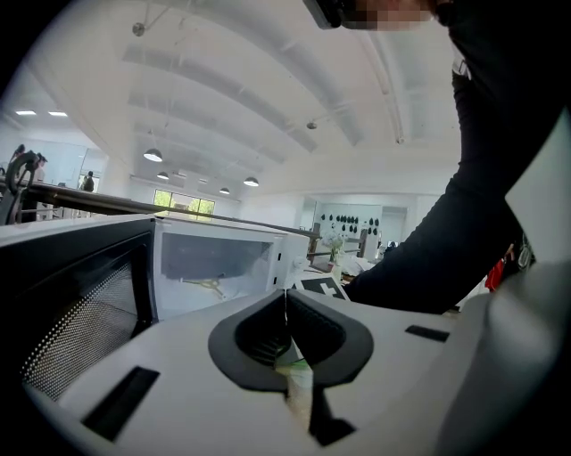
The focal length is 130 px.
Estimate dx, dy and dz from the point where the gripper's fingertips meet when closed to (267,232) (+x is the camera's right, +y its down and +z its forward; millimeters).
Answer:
(-57, -37, 260)

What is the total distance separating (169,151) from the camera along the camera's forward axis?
387.8 centimetres

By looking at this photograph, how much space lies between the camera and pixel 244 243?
491 mm

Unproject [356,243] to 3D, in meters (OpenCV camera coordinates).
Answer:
(1.487, 0.367, 2.613)

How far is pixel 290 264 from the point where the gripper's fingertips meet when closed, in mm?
306

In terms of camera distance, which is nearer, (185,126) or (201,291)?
(201,291)

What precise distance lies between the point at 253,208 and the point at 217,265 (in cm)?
553.2

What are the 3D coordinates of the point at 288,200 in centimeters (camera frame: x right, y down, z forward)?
(13.4, -96.6, 508.6)

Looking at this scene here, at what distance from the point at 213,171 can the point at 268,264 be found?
21.215ft

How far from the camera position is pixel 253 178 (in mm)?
4322

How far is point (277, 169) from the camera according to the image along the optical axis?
512.6cm

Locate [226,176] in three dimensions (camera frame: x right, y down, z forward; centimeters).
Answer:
(-273.2, -229.5, 577.6)

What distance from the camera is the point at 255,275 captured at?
1.462 ft

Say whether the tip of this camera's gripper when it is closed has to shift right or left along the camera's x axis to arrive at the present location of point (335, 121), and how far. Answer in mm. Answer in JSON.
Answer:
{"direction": "right", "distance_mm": 1120}

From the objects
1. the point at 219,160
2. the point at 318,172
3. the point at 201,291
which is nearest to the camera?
the point at 201,291

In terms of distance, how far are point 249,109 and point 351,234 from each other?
5205 millimetres

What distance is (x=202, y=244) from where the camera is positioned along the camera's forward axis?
0.45 meters

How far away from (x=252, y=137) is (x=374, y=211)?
4.85 meters

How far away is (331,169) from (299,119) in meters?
1.64

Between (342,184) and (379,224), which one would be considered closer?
(342,184)

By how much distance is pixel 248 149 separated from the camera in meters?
4.23

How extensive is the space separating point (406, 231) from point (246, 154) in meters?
6.07

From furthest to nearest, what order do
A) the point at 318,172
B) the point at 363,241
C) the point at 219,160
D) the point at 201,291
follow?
the point at 219,160
the point at 318,172
the point at 363,241
the point at 201,291

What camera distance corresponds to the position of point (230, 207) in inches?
241.56

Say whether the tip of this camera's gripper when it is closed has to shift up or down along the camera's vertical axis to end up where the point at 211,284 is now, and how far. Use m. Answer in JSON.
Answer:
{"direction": "down", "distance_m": 0.143}

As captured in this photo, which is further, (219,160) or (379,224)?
(219,160)

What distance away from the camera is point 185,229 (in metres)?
0.24
